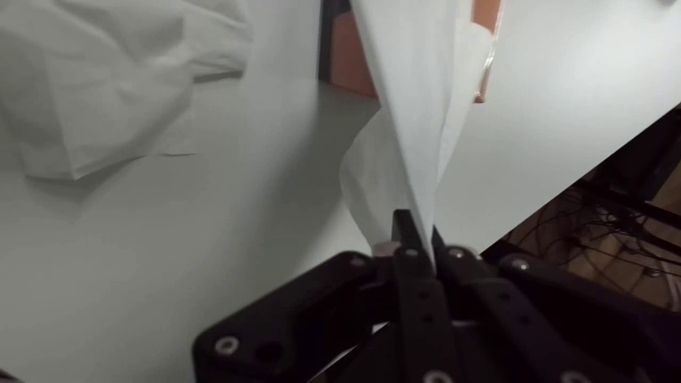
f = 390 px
less depth (the surface at (123, 340) vs the surface at (583, 17)) ... The surface at (123, 340)
camera depth of the box at (351, 58) ... 0.347 m
camera-to-surface at (568, 32) distance ... 0.521 m
the surface at (196, 365) observed depth ... 0.080 m
viewer distance to the surface at (557, 221) ... 2.120 m
farther one between the surface at (472, 318) and the surface at (55, 272) ... The surface at (55, 272)
